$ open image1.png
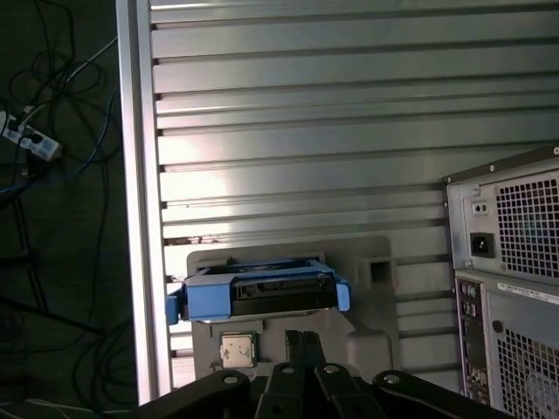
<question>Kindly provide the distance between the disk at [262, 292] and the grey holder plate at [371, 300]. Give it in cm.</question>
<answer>19.3 centimeters</answer>
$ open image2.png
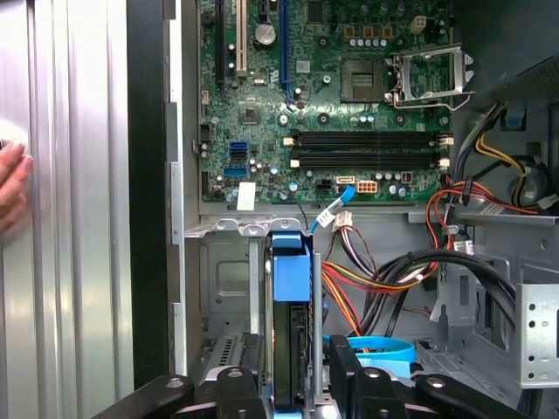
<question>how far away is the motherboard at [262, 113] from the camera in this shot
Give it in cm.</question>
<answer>33.4 centimeters</answer>
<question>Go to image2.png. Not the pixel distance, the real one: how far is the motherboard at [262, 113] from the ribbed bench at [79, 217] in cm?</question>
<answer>21.5 centimeters</answer>
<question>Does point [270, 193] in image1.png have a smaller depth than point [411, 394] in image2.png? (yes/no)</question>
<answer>no</answer>
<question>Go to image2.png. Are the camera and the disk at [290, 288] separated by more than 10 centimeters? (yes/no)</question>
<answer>yes</answer>
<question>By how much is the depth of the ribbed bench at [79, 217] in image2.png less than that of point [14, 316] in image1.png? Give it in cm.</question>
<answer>81.9 centimeters</answer>
